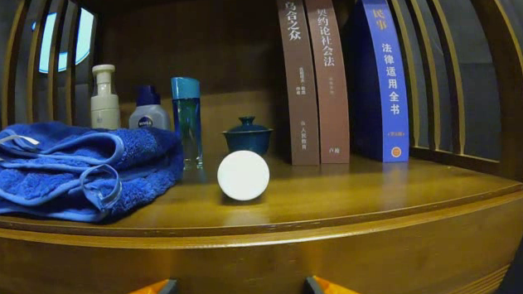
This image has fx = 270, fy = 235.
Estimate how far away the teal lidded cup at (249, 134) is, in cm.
37.6
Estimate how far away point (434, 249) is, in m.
0.129
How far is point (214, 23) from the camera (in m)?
0.429
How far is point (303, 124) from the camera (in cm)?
32.1
